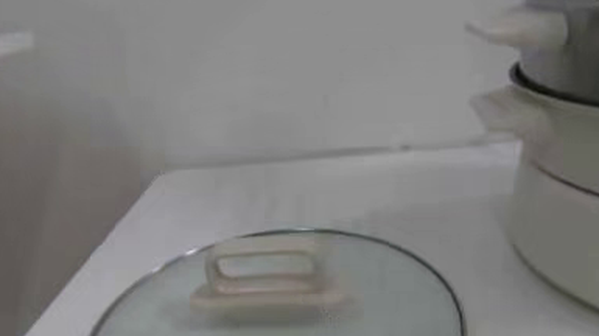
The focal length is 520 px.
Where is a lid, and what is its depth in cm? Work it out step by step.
Pixel: (318, 305)
Opposite edges: (97, 324), (461, 314)
Apparent span = √((461 - 97)² + (324 - 314)²) = 364 px
True span ≈ 28.9 cm
Distance from the camera = focal length × true span / apparent span = 520 × 28.9 / 364 = 41.3 cm
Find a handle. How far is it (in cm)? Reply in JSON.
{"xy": [529, 30], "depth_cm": 32.1}
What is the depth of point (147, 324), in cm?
41.5
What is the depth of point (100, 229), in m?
0.823
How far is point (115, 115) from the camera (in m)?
0.733
